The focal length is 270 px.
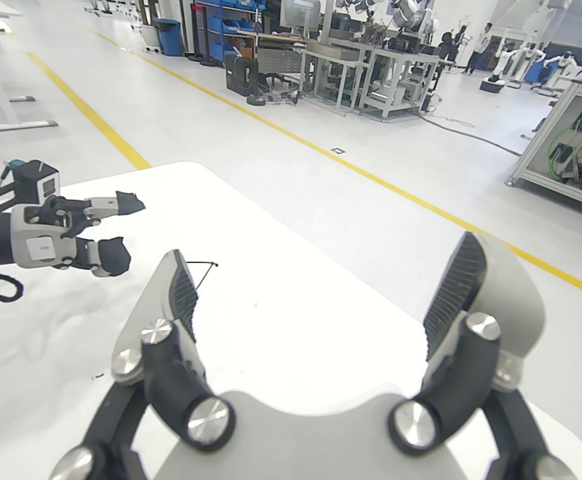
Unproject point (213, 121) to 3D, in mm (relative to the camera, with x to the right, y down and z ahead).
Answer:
(-801, -1265, 2910)

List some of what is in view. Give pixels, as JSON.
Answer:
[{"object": "zip tie", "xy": [206, 268]}]

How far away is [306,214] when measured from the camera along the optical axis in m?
1.830

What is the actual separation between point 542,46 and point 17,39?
953.0 cm

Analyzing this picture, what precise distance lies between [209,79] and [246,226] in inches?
176.26

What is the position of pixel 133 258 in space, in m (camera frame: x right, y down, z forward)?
(-0.276, 0.032, 0.509)

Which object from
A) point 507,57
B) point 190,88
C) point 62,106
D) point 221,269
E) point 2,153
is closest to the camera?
point 221,269

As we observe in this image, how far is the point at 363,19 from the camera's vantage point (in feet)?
12.781

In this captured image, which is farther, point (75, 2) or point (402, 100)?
point (75, 2)

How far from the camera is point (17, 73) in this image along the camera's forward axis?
3238mm

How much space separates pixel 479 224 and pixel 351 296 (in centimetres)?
196.7

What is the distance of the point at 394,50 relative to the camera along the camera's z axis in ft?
11.002

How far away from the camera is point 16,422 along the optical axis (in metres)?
0.318

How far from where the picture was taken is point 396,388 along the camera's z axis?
1.211 ft

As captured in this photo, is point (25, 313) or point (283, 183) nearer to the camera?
point (25, 313)

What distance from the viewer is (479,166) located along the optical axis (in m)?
2.768

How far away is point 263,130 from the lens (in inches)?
114.09

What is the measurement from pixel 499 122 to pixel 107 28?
7.772 metres
